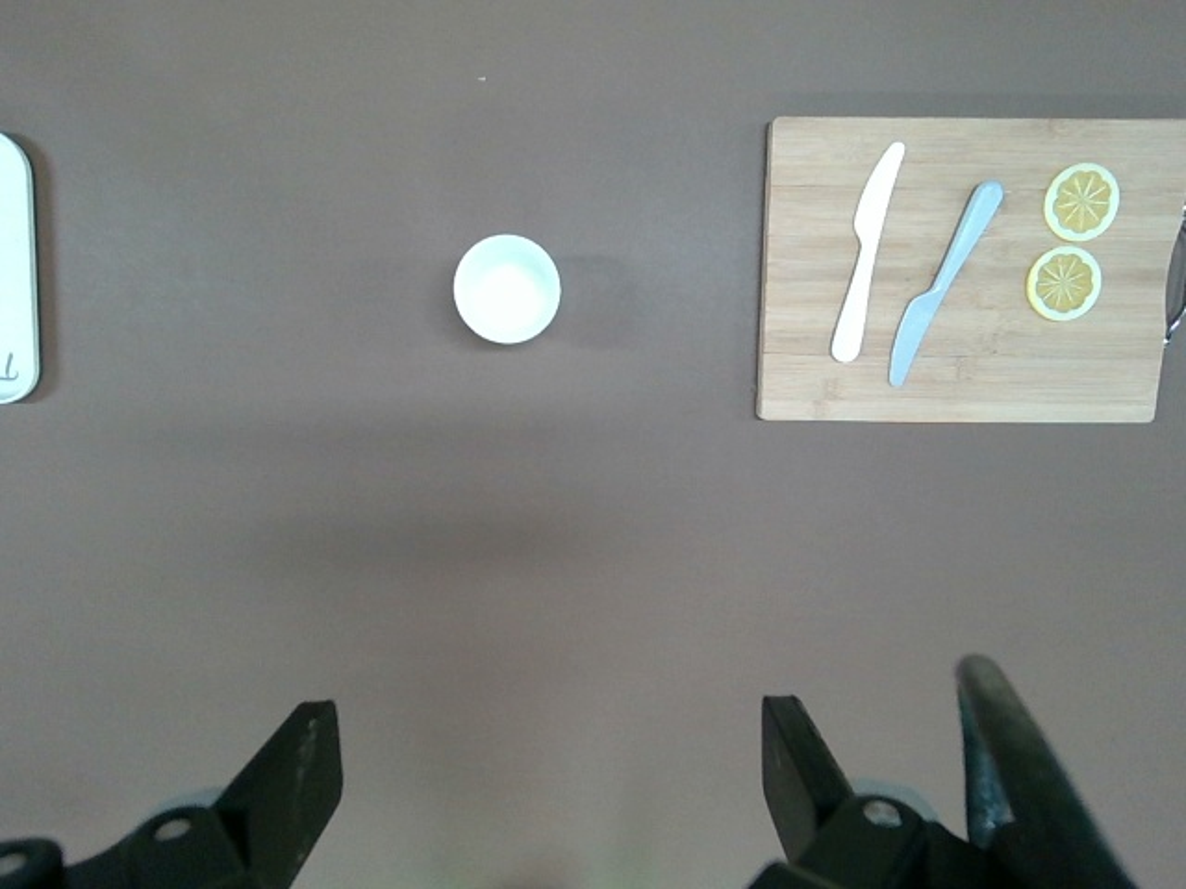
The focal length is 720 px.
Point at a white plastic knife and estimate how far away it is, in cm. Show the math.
Position in the image: (875, 199)
Opposite edges: (840, 359), (888, 146)
Size in the image = sqrt((888 - 840)^2 + (359 - 146)^2) = 218 px
Real size ≈ 16.8 cm
Distance = focal length * real size / size in the image = 720 * 16.8 / 218 = 55.5 cm
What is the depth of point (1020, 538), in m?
0.619
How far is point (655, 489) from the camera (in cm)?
61.6
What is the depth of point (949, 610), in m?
0.631
